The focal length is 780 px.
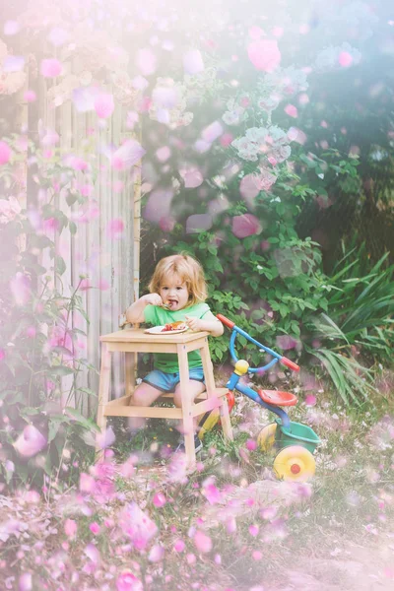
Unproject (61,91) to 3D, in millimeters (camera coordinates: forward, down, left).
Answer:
(2865, -749, 496)

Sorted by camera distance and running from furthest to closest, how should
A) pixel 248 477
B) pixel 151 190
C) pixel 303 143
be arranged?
1. pixel 303 143
2. pixel 151 190
3. pixel 248 477

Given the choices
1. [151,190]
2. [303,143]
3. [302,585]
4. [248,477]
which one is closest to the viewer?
[302,585]

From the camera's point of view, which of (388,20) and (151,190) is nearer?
(151,190)

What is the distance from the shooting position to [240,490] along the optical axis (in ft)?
9.86

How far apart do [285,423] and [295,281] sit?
1615 millimetres

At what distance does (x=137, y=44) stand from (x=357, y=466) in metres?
2.38

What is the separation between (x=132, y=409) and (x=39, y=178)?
1.08 m

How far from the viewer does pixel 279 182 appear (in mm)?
4688

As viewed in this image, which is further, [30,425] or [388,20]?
[388,20]

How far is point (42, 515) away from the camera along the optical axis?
2428 mm

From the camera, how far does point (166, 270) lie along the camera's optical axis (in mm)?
3586

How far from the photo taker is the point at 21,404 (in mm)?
2666

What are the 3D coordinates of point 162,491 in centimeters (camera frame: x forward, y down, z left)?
(281, 70, 13)

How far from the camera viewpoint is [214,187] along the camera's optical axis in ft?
14.8

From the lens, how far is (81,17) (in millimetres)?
2934

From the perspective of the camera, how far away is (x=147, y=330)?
3404 mm

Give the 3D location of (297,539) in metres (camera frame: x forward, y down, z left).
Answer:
(2.62, 0.82, -0.34)

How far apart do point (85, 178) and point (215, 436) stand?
51.0 inches

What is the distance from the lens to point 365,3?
16.9 feet

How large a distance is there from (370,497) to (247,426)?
0.96m

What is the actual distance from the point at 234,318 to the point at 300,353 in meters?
0.62

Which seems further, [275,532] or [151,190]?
[151,190]
